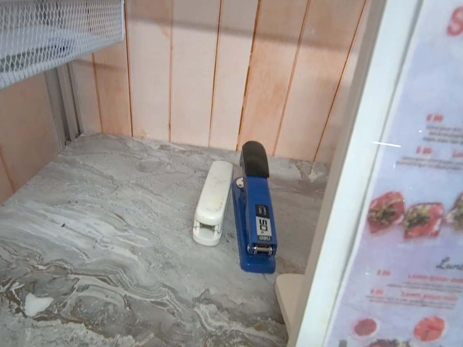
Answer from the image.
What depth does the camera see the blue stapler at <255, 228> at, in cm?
The blue stapler at <255, 228> sits 25.3 centimetres from the camera.
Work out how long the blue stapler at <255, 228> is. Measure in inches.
The actual length of the blue stapler at <255, 228> is close to 5.7 inches.
